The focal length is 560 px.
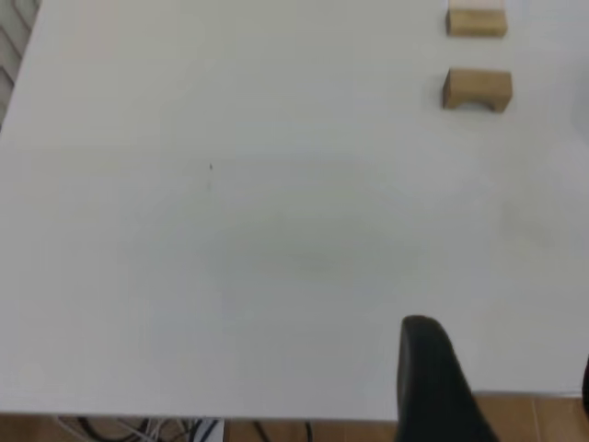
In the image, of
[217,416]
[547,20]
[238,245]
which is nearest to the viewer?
[217,416]

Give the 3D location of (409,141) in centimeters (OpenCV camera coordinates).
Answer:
(10.9, -8.7, 56.6)

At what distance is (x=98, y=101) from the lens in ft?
1.936

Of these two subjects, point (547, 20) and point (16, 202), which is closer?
point (16, 202)

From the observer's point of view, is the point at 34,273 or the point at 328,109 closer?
the point at 34,273

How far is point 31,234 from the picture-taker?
523 millimetres

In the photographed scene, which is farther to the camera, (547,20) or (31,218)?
(547,20)

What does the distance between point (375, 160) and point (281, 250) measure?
0.438 ft

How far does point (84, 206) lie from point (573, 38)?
545mm

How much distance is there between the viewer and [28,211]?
534 millimetres

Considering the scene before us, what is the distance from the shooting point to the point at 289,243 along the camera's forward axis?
1.697ft

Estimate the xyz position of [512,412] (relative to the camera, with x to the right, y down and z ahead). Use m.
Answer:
(0.381, 0.335, 1.027)

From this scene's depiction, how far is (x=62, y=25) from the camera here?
63.8cm

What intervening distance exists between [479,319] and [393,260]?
0.088 meters

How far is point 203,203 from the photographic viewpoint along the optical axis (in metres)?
0.537

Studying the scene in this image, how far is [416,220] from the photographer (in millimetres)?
527

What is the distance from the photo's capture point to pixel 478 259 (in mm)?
509

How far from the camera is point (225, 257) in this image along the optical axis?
0.512 m

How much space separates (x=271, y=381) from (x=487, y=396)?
17.6 cm

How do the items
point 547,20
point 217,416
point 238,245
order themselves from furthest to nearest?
1. point 547,20
2. point 238,245
3. point 217,416

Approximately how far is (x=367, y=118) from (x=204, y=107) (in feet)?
0.554

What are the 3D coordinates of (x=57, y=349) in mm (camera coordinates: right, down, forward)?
(-203, 102, 476)

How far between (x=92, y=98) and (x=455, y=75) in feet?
1.221
